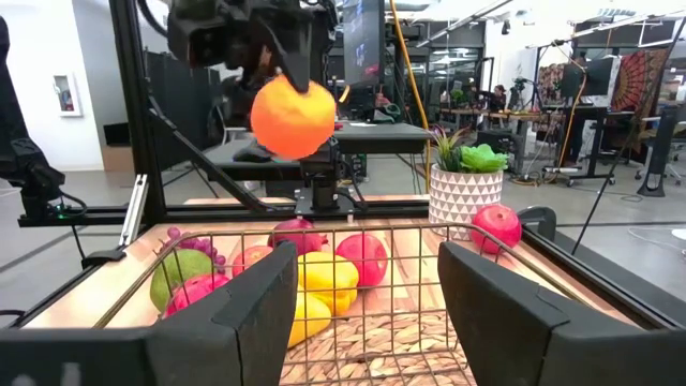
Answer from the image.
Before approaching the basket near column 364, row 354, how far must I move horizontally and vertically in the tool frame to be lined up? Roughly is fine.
Right: 1 centimeter; down: 21 centimeters.

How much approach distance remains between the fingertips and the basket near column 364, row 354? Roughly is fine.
Approximately 17 centimeters.

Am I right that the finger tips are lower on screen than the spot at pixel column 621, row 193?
Yes.

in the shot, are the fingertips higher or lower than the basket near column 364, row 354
The fingertips are higher in the shot.

